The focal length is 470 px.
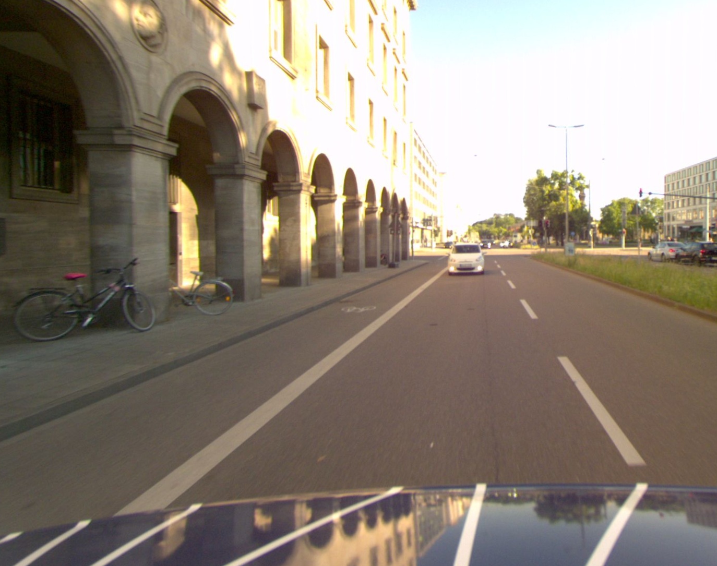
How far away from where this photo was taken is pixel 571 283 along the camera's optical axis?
1606cm

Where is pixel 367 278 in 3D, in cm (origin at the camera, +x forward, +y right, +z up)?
(2025, 60, 18)

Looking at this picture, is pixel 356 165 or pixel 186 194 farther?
pixel 356 165

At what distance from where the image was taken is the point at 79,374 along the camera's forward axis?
22.8 ft

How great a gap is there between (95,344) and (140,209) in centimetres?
224

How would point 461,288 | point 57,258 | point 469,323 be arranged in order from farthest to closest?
1. point 461,288
2. point 57,258
3. point 469,323

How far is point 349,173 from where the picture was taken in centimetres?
2183

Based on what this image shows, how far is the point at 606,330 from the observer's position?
25.2 feet

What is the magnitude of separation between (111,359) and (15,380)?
1033mm

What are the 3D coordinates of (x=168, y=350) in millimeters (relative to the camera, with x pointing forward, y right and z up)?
(8202, -2636, -968)

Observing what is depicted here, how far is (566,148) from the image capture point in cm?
2712

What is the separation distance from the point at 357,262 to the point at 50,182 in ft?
41.3

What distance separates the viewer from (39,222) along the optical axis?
465 inches

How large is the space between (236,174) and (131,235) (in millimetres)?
3707

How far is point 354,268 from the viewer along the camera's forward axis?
2298cm

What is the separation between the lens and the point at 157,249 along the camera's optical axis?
9542mm

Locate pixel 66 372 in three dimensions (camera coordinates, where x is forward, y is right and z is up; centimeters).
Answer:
(710, -338, -106)

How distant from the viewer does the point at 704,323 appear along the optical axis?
23.4ft

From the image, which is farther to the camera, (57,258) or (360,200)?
(360,200)

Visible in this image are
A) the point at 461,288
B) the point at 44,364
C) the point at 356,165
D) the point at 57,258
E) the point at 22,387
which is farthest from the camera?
the point at 356,165

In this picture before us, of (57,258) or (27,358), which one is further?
(57,258)

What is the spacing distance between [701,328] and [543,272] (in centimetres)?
1456

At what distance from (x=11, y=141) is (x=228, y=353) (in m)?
6.64
